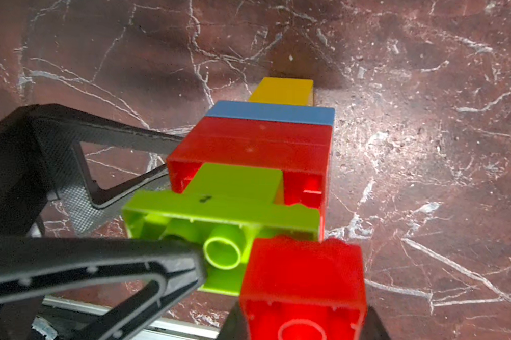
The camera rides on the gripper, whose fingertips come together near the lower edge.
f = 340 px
Question: where's the red block @ column 303, row 290 from the tool tip, lateral vertical and depth
Answer: 0.000 m right; 0.013 m up; 0.001 m back.

